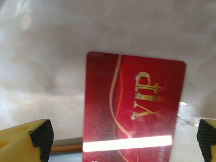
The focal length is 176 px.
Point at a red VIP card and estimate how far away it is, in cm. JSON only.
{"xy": [133, 99], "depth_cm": 10.4}
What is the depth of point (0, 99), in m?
0.119
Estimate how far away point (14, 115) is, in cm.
12.2
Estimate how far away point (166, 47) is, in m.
0.091
